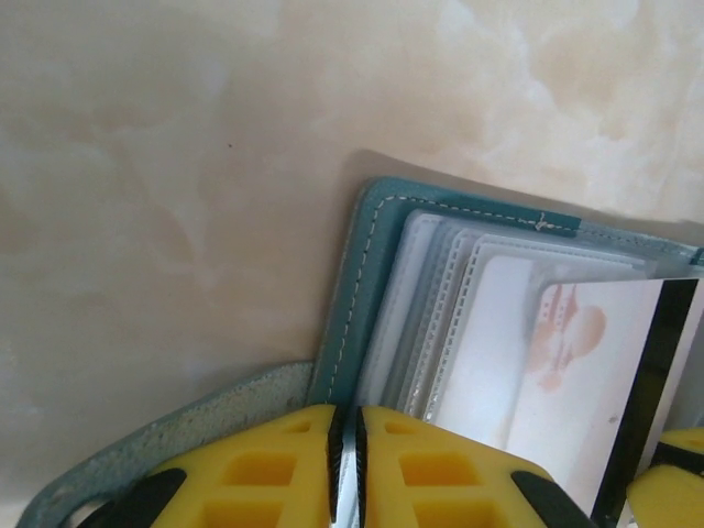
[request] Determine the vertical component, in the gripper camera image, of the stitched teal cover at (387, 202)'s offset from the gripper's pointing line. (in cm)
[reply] up: 4.7 centimeters
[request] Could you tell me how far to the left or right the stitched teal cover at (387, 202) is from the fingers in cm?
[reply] right: 0.7 centimeters
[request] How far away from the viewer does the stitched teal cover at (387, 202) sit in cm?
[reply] approx. 8.1 centimeters
